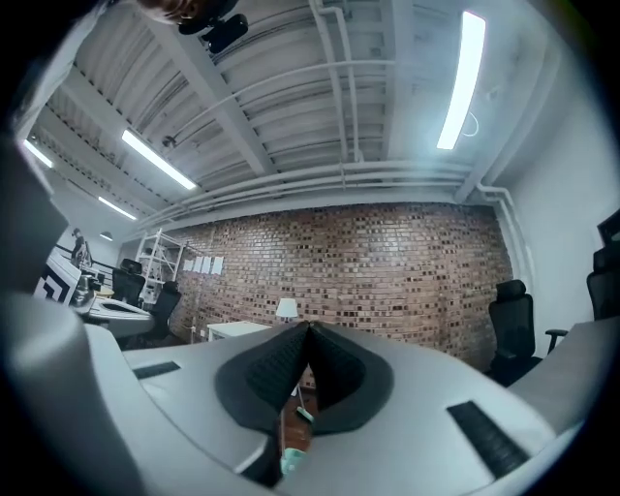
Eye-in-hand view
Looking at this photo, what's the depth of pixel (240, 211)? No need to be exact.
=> 8ft
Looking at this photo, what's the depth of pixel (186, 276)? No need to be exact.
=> 7ft
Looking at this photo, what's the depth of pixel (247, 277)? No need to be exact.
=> 6ft
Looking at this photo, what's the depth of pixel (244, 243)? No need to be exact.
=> 7ft
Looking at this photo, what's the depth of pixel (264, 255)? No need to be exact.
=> 6ft
